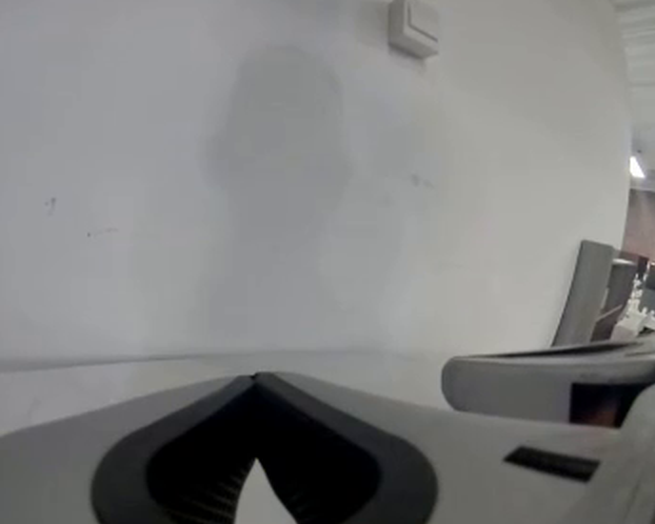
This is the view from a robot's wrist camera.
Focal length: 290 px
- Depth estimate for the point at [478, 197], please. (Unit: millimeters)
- Looks like 605 millimeters.
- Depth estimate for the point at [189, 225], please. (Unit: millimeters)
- Looks like 345 millimeters.
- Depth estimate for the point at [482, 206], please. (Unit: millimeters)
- Looks like 618 millimeters.
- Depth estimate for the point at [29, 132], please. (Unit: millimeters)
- Looks like 204 millimeters.
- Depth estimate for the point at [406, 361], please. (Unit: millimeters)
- Looks like 552 millimeters.
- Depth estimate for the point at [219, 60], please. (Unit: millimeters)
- Looks like 306 millimeters.
